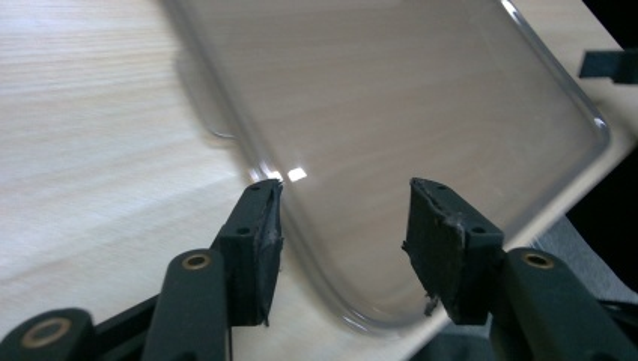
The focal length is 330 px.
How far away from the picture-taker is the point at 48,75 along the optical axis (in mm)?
111

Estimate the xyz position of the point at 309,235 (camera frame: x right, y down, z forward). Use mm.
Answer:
(-4, 21, 128)

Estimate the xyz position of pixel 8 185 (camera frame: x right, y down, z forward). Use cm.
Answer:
(-9.0, 0.1, 9.4)

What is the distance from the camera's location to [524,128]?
239mm

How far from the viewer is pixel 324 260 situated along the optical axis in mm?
126

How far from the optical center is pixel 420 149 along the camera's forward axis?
0.585 feet

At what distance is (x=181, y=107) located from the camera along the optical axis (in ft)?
0.418

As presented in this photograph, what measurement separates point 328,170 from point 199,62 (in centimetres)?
7.3

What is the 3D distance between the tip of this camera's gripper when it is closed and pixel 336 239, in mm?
25

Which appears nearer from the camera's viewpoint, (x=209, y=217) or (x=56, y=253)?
(x=56, y=253)

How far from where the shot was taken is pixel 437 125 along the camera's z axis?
19.4 centimetres

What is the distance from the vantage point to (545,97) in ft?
0.913

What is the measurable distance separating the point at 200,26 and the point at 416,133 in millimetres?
122

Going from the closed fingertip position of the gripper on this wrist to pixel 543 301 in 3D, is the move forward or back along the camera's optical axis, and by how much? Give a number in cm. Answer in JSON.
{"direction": "back", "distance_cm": 6.0}

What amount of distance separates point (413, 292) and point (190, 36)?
5.79 inches

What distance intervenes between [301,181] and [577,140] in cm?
26.1

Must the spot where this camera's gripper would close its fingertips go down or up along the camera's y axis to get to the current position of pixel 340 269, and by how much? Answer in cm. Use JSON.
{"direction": "down", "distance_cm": 2.8}

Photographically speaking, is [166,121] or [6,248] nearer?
[6,248]

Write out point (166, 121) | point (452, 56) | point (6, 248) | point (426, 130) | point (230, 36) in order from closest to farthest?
point (6, 248) → point (166, 121) → point (230, 36) → point (426, 130) → point (452, 56)

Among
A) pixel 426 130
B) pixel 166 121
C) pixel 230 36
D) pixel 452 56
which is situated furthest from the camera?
pixel 452 56

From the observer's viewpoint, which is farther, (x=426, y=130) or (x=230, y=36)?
(x=426, y=130)

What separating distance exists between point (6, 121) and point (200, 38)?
7.7 centimetres

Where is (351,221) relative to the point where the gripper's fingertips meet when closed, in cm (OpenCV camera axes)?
(0.4, 1.0, 2.6)

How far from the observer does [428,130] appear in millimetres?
189

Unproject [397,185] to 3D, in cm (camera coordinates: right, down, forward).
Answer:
(3.8, 0.2, 16.0)

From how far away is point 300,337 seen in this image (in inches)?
4.37

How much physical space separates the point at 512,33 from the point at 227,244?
34.6 cm
